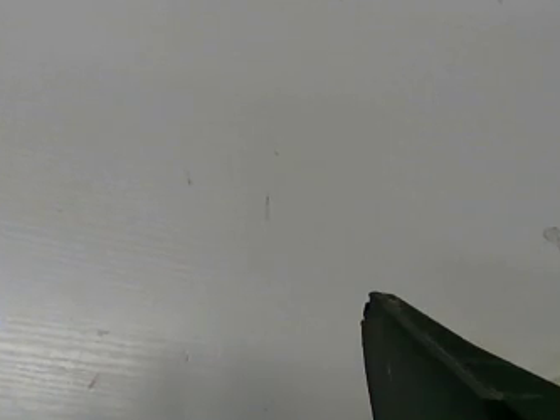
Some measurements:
**Question:** Quick one: depth of the surface at [401, 377] (centimeters)?
**Answer:** 11.8 cm.

**Question:** How far does the surface at [157, 241] lie from the point of view of this shot (centimeters)?
**Answer:** 35.3 cm.

**Question:** Roughly how far is the surface at [256, 293] from the surface at [157, 241] in the actual scene (centimeters)?
**Answer:** 6.0 cm.

